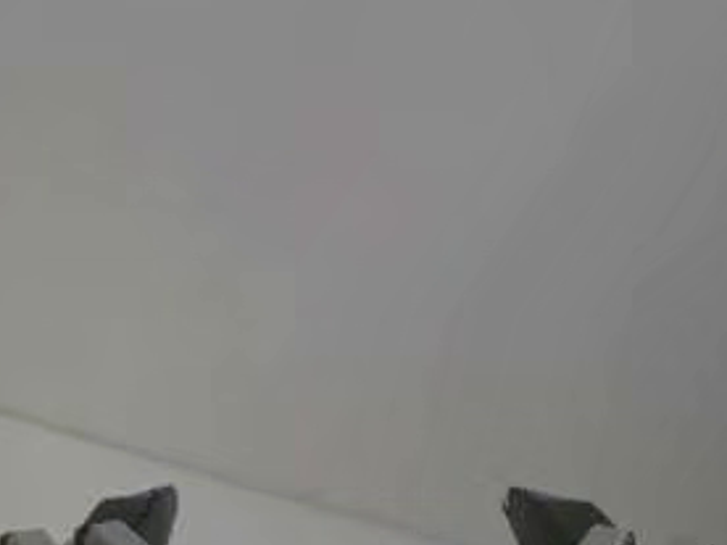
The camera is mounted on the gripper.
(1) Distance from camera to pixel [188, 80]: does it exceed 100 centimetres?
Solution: No.
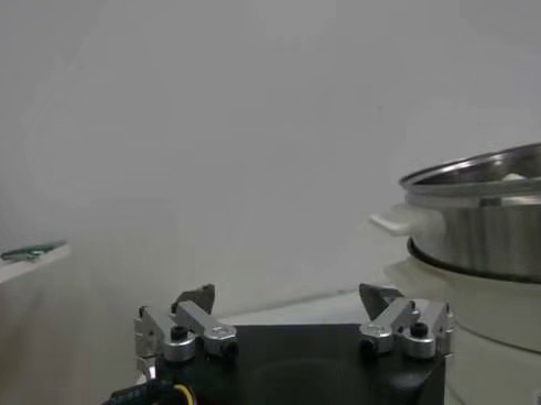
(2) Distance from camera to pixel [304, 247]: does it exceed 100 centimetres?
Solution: No.
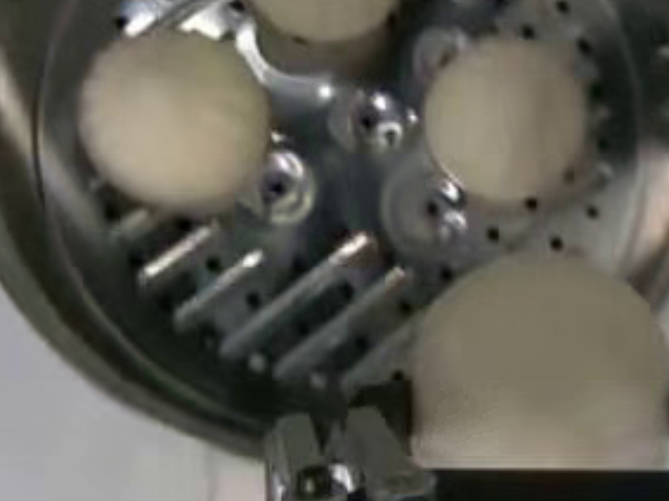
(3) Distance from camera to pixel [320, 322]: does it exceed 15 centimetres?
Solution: Yes.
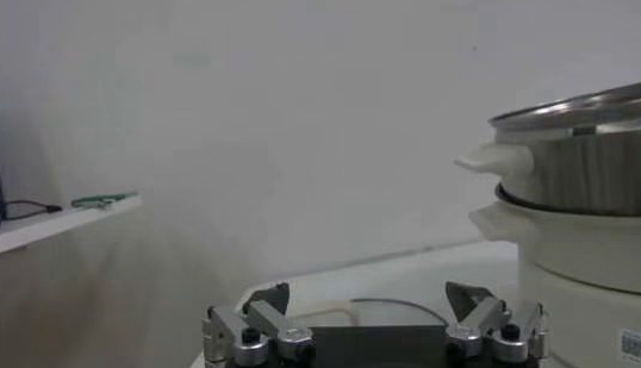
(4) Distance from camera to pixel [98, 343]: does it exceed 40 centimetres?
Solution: Yes.
